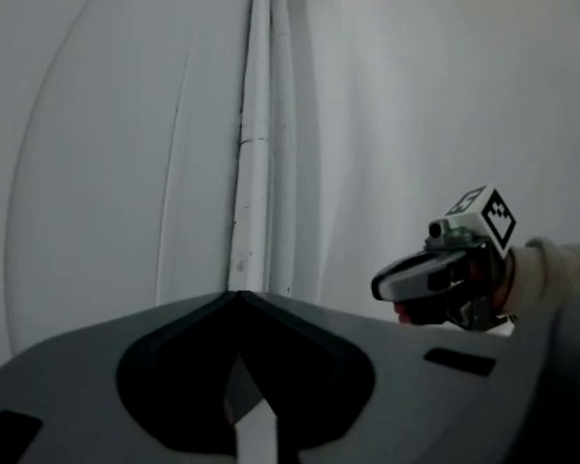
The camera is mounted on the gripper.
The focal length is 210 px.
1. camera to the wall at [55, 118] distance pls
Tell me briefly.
About 17.0 cm from the camera.
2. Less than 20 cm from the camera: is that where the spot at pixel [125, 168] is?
no
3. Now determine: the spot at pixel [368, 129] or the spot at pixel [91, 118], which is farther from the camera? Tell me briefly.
Probably the spot at pixel [368, 129].
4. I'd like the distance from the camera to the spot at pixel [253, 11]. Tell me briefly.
65.5 cm or so.
